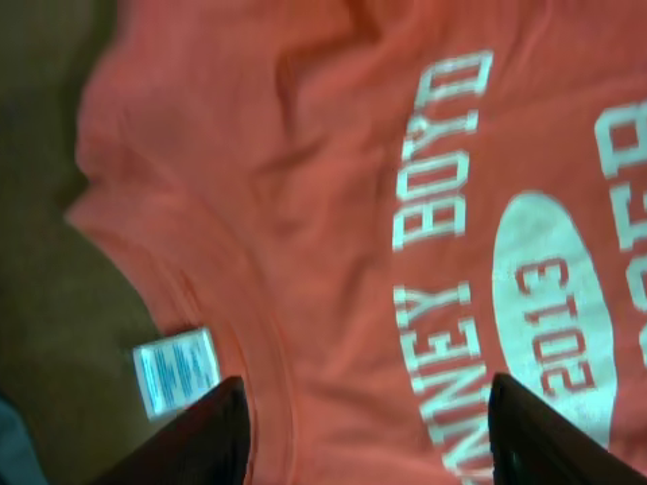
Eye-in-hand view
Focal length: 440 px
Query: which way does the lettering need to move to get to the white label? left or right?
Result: left
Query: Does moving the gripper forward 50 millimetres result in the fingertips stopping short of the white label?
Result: yes
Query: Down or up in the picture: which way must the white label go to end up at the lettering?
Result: up
